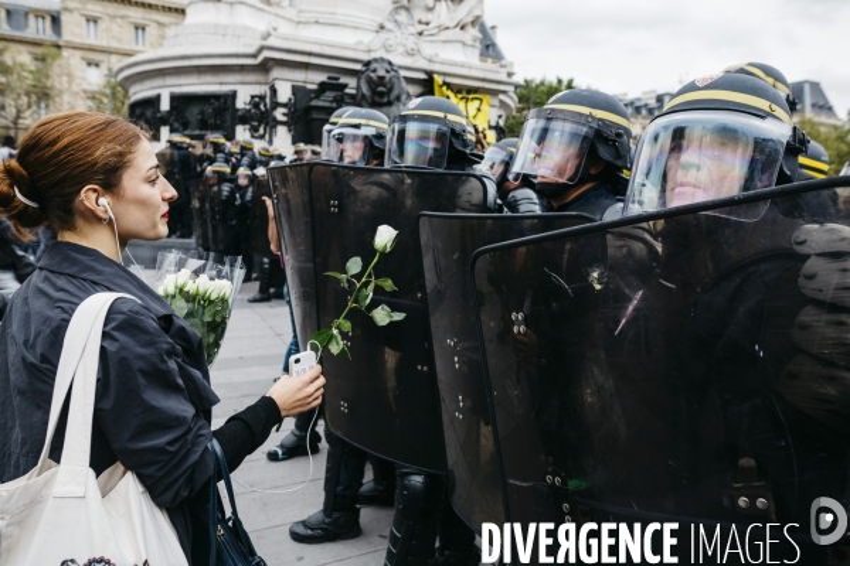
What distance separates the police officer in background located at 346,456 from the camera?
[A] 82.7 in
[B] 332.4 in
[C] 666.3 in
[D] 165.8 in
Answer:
[D] 165.8 in
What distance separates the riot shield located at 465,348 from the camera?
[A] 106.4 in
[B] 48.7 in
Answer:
[A] 106.4 in
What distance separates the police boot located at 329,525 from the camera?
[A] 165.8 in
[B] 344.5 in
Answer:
[A] 165.8 in
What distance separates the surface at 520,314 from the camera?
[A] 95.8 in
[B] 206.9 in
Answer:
[A] 95.8 in
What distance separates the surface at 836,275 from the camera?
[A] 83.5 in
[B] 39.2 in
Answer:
[A] 83.5 in
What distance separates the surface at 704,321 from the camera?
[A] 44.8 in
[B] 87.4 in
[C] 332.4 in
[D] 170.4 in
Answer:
[B] 87.4 in
